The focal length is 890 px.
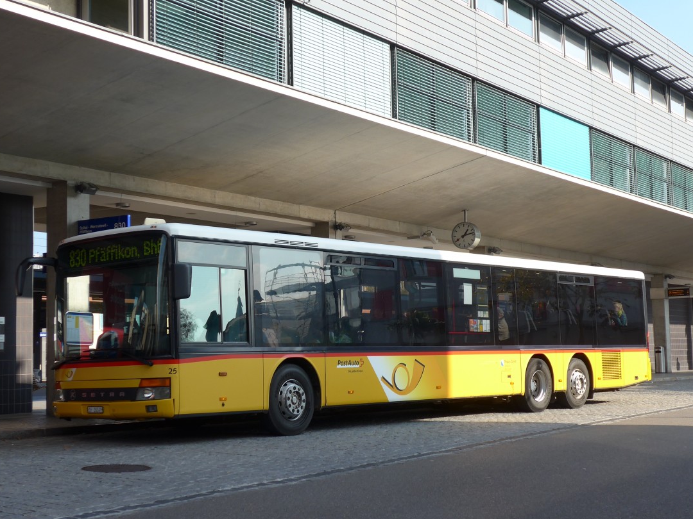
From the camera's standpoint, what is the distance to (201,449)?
1115cm

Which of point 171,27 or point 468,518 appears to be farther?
point 171,27

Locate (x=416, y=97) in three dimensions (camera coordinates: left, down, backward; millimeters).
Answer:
(-1514, -3537, -19276)

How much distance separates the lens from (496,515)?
6.63 m

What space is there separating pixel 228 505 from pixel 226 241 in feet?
18.4

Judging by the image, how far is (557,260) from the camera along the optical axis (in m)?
31.1

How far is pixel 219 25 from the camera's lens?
1505cm

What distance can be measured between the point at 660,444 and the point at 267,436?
17.6 feet

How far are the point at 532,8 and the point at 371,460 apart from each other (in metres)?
17.5

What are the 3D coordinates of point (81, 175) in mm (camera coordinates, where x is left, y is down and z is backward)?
(4865, -1539, -16287)

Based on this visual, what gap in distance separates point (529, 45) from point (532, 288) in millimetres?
8675

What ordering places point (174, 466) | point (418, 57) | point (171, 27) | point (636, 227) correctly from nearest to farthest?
point (174, 466) → point (171, 27) → point (418, 57) → point (636, 227)

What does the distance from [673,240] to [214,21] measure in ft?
75.8

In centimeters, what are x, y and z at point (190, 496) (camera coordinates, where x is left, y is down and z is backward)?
(132, 201, -751)

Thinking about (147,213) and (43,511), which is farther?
(147,213)

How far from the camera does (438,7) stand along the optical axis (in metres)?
20.1

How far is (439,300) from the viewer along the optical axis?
605 inches

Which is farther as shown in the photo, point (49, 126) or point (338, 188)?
point (338, 188)

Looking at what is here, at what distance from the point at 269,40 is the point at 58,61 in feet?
15.0

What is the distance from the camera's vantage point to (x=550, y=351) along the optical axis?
17744 mm

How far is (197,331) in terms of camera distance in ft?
38.2

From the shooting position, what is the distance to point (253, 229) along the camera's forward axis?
74.0 ft

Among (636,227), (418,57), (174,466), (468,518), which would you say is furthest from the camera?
(636,227)
